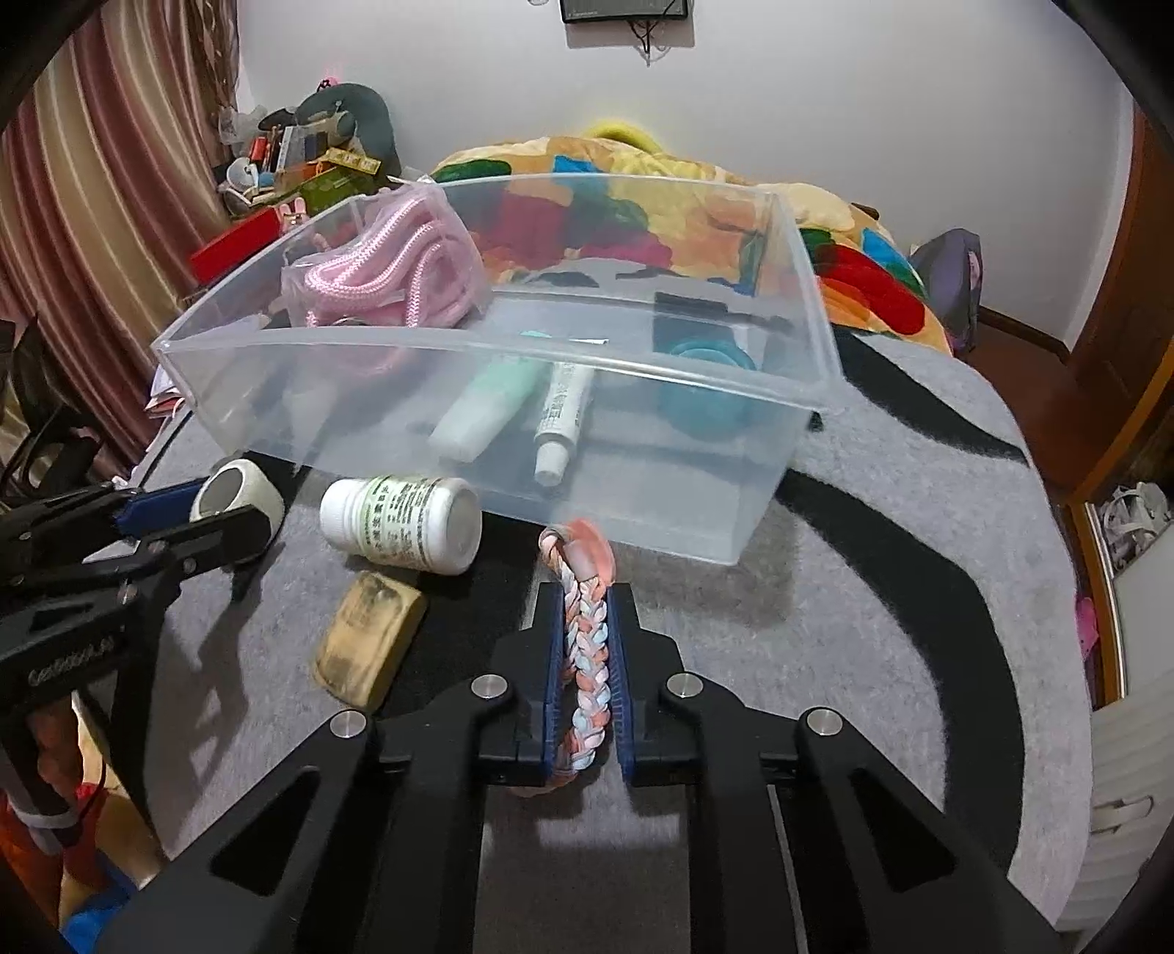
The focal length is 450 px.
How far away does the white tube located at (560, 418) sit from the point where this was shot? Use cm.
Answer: From the viewpoint of this photo, the white tube located at (560, 418) is 10.3 cm away.
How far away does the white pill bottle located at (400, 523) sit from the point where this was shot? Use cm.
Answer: From the viewpoint of this photo, the white pill bottle located at (400, 523) is 12.0 cm away.
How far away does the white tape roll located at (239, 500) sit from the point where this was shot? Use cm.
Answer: From the viewpoint of this photo, the white tape roll located at (239, 500) is 13.5 cm away.
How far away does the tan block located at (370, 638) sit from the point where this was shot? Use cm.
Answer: From the viewpoint of this photo, the tan block located at (370, 638) is 11.5 cm away.
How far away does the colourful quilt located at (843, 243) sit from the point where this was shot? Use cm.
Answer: From the viewpoint of this photo, the colourful quilt located at (843, 243) is 50.6 cm away.
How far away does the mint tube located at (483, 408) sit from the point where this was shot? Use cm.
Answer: From the viewpoint of this photo, the mint tube located at (483, 408) is 10.7 cm away.
